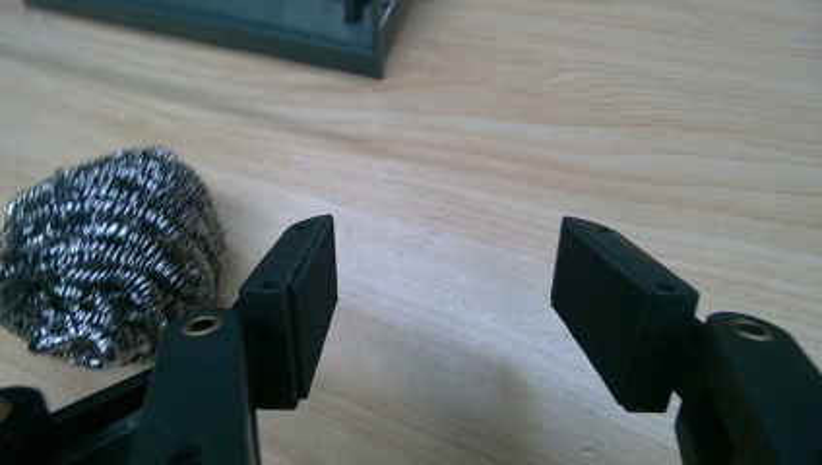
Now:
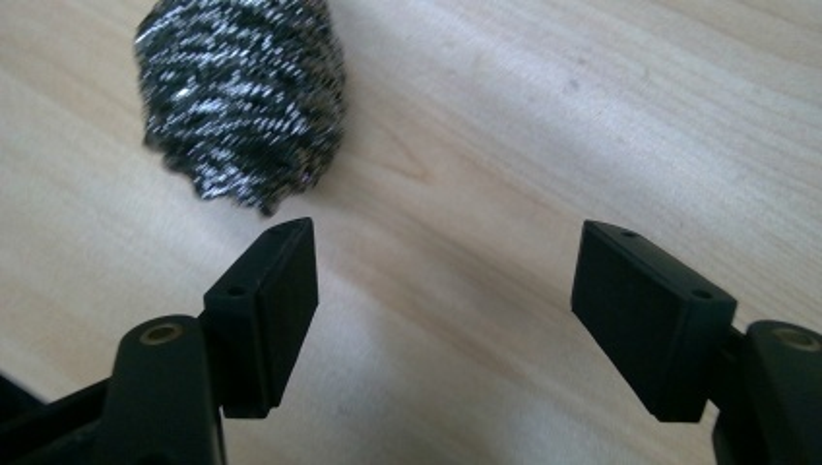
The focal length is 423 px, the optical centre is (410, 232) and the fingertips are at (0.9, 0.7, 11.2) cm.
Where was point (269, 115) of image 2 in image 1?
[123, 253]
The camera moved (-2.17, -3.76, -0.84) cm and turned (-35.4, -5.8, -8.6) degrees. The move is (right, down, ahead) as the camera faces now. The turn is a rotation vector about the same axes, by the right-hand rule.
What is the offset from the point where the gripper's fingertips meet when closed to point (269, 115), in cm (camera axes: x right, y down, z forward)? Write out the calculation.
In image 1: (123, 253)
Lens distortion: small
Without the rotation = (123, 253) rotated by (35.4, 5.8, 8.6) degrees = (151, -80)
Disparity in y = -80 - 115 = -195 px
Pixels from centre = -80 - 232 = -312 px
Depth = (focal length * move down - pixels from centre * move ahead) / disparity = (423 * (-3.76) - (-312) * (-0.84)) / (-195) = (-1590.48 - 262.08) / (-195) = -1852.56 / (-195) = 9.5 cm
Right of the camera = (x - centre x) * depth / focal length = (269 - 410) * 9.5 / 423 = -3.2 cm
Down from the camera = (y - centre y) * depth / focal length = (115 - 232) * 9.5 / 423 = -2.6 cm
From the fingertips = (right, down, depth) - fingertips = (-3.2, -2.6, 9.5) - (0.9, 0.7, 11.2) = (-4.1, -3.3, -1.7) cm
Is that point where the fingertips would close? no
